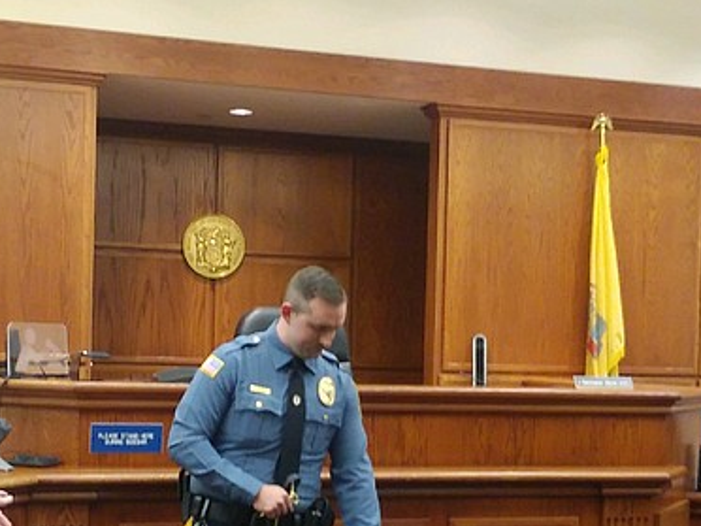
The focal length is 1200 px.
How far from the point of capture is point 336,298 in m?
3.32

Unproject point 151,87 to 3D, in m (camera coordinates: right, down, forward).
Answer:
(-1.13, -0.99, 6.87)

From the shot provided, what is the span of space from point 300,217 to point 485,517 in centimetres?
426

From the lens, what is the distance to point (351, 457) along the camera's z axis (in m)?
3.56

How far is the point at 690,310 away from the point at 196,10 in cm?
350

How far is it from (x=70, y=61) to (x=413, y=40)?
1.96 meters

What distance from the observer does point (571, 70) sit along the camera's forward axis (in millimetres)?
7343

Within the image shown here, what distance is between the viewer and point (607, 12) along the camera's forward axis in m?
7.43

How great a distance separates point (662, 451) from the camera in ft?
15.5

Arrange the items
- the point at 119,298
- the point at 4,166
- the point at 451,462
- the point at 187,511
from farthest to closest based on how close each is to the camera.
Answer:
1. the point at 119,298
2. the point at 4,166
3. the point at 451,462
4. the point at 187,511

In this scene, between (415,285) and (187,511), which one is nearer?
(187,511)

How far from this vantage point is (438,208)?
7.14 metres

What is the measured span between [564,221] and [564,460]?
297 centimetres

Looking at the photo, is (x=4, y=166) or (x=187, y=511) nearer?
(x=187, y=511)

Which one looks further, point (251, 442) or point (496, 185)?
point (496, 185)

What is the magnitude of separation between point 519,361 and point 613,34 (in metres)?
2.05

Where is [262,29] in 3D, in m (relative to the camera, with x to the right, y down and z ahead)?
(-0.49, -1.29, 6.78)

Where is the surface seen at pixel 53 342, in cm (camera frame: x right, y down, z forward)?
(-128, 34, 511)

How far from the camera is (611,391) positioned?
15.4 ft

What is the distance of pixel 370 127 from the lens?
7.96m

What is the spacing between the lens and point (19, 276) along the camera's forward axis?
6327 mm

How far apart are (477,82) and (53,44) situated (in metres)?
2.42

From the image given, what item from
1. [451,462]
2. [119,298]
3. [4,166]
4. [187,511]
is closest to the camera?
[187,511]
